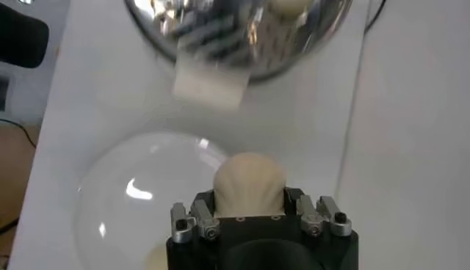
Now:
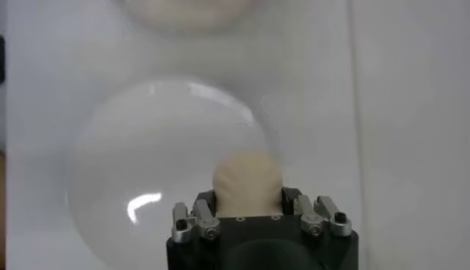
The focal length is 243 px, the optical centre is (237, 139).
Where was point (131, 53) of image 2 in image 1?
[152, 101]
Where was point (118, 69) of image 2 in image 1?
[138, 112]
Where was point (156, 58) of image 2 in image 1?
[172, 109]
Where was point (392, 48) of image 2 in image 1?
[383, 136]
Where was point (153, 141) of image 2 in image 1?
[152, 179]
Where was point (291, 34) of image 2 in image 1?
[295, 107]
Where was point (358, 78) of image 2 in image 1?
[345, 158]
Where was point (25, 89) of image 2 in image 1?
[59, 115]
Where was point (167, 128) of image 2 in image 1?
[167, 171]
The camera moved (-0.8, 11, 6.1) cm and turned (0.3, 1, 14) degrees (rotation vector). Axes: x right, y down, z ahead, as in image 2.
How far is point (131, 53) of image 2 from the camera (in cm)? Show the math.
Same point in image 1: (152, 101)
Lens distortion: small
With the camera's turn undone = (152, 101) rotated by (-0.3, -1, -14) degrees = (141, 124)
Disparity in y = 124 - 53 = 71 px
Pixels from centre = 124 - 139 = -15 px
Depth = (focal length · move down - pixels from centre · move ahead) / disparity = (243 · 11 - (-15) · 6.1) / 71 = (2673 - (-91.5)) / 71 = 2764.5 / 71 = 38.9 cm
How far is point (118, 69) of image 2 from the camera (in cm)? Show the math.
Same point in image 1: (138, 112)
Lens distortion: small
With the camera's turn undone = (138, 112) rotated by (-0.3, -1, -14) degrees = (130, 139)
Disparity in y = 139 - 69 = 70 px
Pixels from centre = 139 - 139 = 0 px
Depth = (focal length · move down - pixels from centre · move ahead) / disparity = (243 · 11 - 0 · 6.1) / 70 = (2673 - 0) / 70 = 2673 / 70 = 38.2 cm
